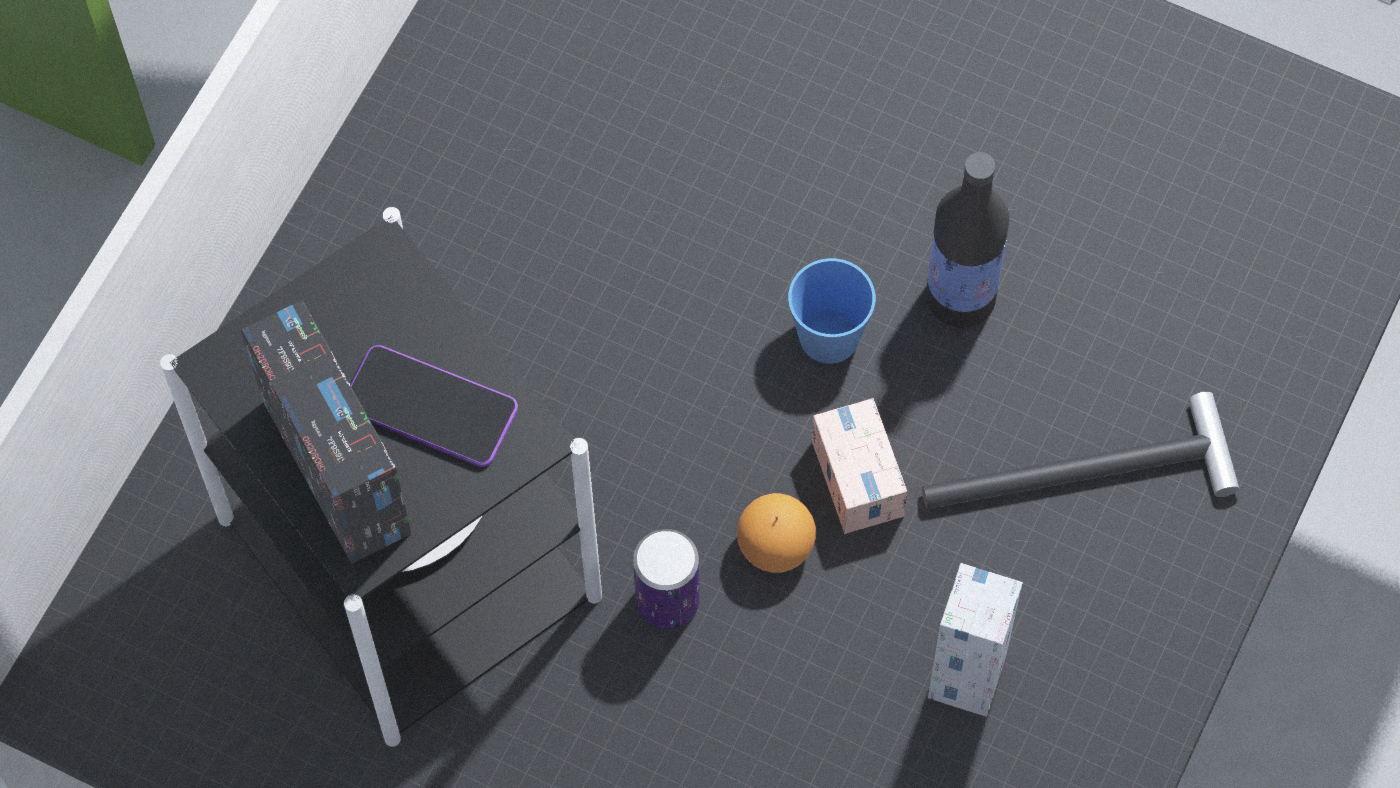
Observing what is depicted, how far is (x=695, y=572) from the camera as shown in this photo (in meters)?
3.38

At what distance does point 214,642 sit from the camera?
3481 millimetres

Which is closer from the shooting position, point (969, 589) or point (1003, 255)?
point (969, 589)

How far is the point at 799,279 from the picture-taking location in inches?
139.57

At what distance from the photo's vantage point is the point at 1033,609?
3.49 metres

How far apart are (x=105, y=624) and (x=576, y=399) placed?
54.6 centimetres

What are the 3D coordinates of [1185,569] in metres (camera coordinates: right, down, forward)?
(0.505, 0.183, 3.506)

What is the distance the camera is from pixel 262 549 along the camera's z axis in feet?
11.54

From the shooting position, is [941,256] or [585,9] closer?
[941,256]

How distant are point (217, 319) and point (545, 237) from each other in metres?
0.36

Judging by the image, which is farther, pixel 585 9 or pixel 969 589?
pixel 585 9

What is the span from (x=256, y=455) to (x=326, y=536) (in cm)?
10.6

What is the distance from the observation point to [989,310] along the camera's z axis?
3.61 meters

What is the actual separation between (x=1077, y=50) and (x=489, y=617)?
0.93 m

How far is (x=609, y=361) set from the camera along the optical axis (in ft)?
11.83

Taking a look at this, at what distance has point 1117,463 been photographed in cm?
352.9

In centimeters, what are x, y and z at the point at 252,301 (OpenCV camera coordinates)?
(-48.3, -10.0, 363.9)
